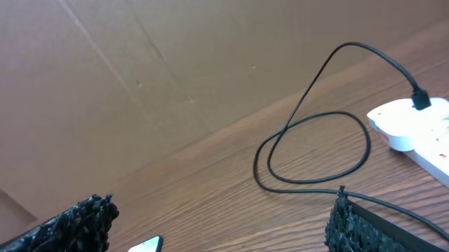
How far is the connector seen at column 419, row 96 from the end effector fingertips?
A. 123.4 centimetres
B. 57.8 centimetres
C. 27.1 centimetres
C
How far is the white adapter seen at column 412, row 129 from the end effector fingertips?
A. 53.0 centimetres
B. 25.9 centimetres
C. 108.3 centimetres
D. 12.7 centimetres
B
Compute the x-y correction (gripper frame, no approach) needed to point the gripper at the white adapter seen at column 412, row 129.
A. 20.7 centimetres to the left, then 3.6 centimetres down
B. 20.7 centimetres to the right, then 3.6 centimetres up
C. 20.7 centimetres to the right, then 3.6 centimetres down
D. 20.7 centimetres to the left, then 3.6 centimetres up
C
